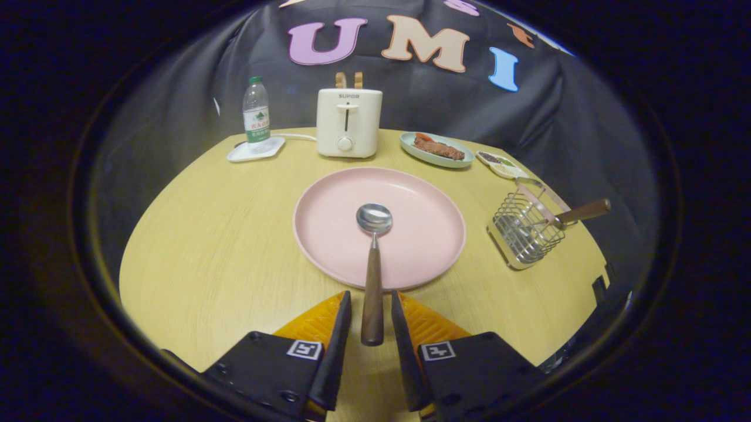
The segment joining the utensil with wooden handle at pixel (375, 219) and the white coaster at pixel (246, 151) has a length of 40.1 cm.
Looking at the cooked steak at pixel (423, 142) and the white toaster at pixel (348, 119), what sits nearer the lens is the white toaster.
